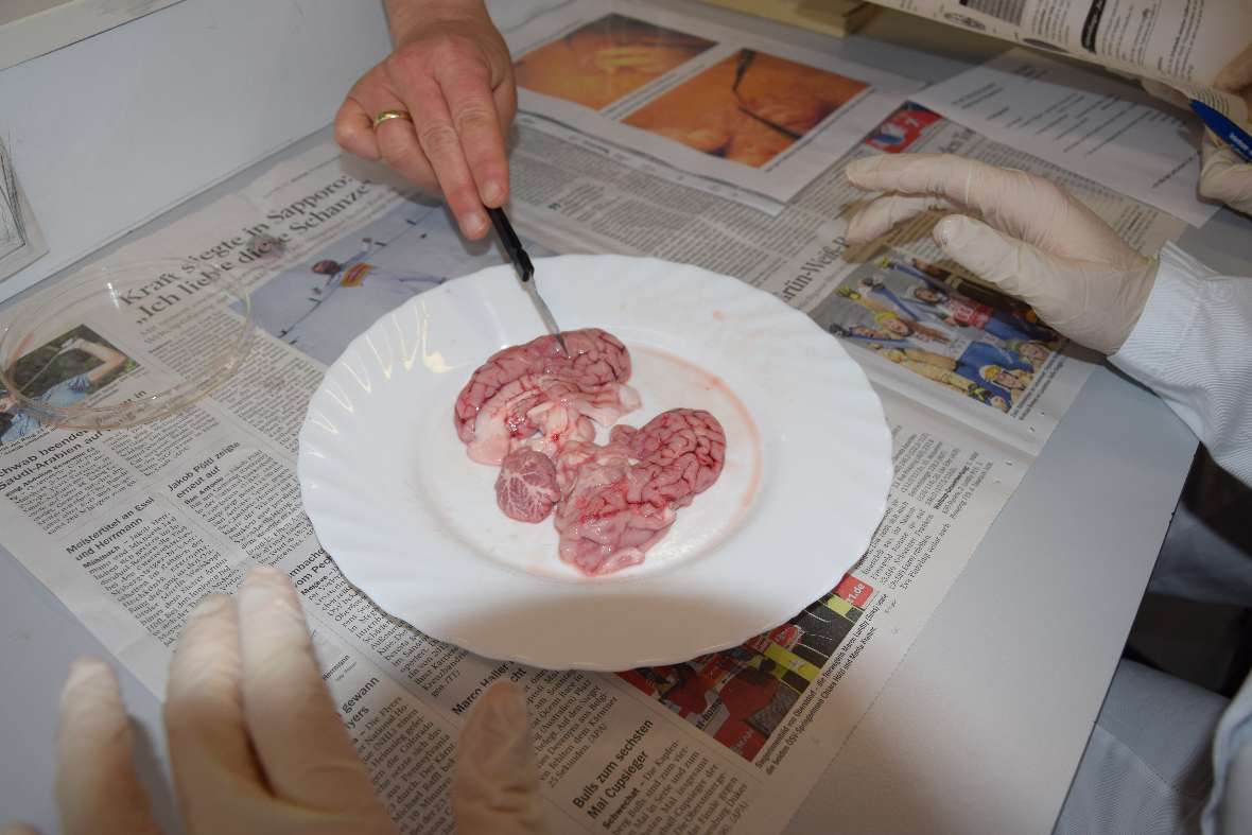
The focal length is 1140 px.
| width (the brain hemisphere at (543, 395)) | 5 centimeters |
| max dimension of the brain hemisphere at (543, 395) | 8 centimeters |
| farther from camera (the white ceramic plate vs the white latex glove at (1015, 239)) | the white latex glove |
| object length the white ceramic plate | 25 centimeters |
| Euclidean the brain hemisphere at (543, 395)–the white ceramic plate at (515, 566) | 8 centimeters |
